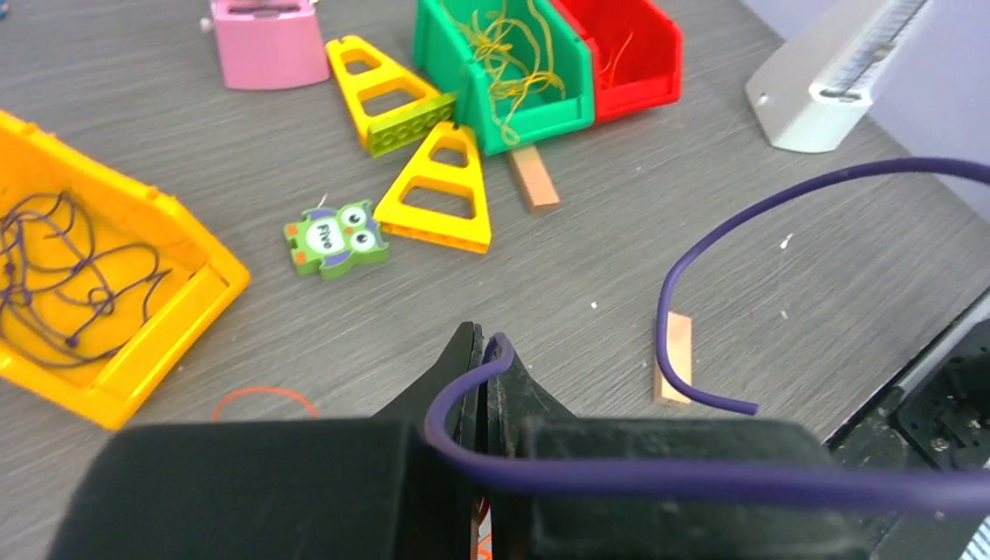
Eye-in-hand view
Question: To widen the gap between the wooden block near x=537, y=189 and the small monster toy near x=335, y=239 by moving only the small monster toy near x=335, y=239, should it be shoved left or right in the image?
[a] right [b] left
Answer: b

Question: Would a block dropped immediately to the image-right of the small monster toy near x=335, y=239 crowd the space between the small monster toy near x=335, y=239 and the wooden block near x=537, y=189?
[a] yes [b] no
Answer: a

